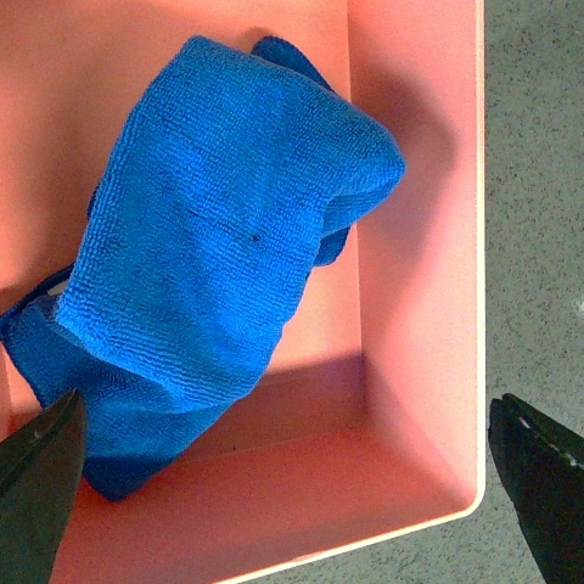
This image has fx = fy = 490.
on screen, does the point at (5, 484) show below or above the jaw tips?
below
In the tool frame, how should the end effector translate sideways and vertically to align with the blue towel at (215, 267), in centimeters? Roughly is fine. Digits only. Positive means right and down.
[-2, 2]
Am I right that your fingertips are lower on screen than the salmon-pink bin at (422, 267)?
yes
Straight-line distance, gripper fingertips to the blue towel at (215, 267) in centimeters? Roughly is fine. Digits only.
11
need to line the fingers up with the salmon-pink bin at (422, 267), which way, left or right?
right
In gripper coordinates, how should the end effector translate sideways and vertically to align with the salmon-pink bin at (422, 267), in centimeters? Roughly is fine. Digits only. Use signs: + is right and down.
[9, 5]
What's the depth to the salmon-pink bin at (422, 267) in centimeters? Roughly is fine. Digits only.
26
